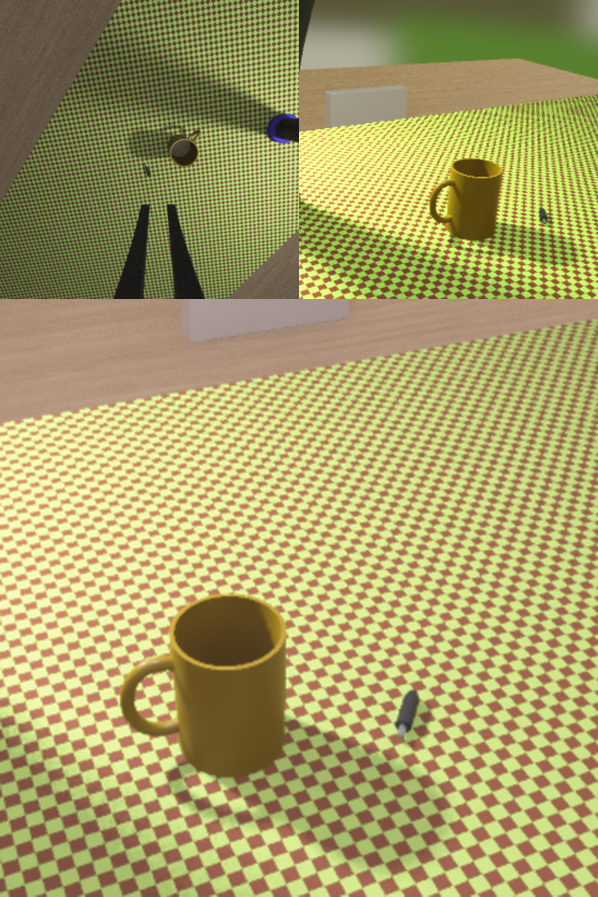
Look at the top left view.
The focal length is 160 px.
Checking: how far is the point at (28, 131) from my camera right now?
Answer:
129.1cm
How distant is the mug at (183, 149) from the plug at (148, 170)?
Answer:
13.5cm
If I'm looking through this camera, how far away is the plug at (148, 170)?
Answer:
52.7cm
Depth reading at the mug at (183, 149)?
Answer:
51.6cm
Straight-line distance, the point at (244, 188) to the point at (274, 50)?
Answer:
42.7cm
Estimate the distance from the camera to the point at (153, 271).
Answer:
61.9cm
